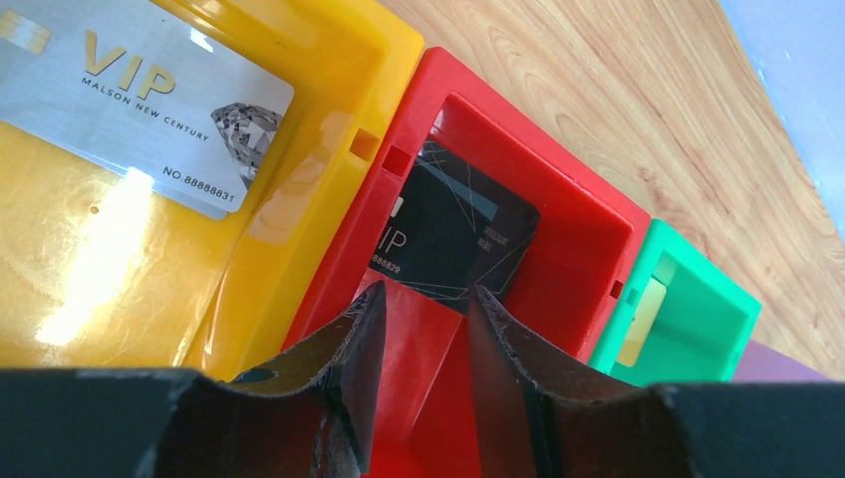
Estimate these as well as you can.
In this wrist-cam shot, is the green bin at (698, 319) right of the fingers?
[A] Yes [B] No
A
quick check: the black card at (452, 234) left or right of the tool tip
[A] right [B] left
A
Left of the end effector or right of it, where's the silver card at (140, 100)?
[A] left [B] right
A
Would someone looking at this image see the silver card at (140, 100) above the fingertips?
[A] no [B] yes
B
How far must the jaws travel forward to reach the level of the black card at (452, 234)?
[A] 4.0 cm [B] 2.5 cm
A
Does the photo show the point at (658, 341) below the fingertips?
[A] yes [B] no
A
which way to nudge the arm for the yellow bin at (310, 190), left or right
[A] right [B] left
B
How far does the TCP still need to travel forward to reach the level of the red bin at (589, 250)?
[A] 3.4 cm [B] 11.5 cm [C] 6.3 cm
A
